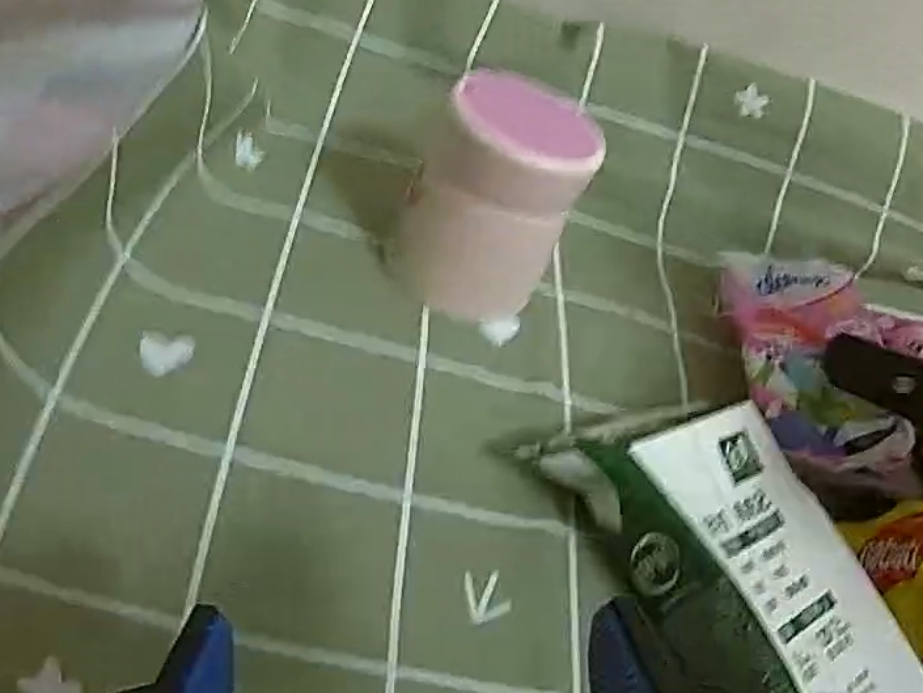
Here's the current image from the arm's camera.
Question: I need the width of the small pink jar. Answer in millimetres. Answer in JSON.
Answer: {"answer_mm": 46}

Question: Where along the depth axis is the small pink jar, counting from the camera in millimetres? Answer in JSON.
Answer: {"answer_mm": 214}

